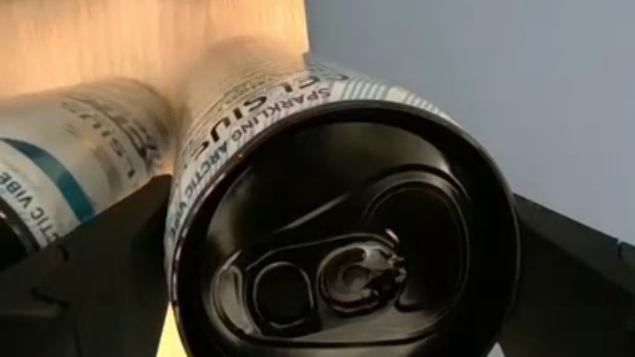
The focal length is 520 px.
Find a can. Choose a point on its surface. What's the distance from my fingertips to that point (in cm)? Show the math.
Where the fingertips would meet: at (321, 202), depth: about 11.0 cm
Can: at (341, 227), depth: about 8.2 cm
Ahead = object depth - fingertip depth = 8.2 - 11.0 = -2.8 cm
Right of the fingertips: about 0.1 cm
Down from the fingertips: about -0.1 cm
Straight-line distance = sqrt(ahead^2 + right^2 + down^2) = sqrt((-2.8)^2 + 0.1^2 + (-0.1)^2) = 2.8 cm
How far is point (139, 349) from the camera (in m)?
0.079
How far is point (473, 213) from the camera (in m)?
0.085
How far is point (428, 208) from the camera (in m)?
0.083
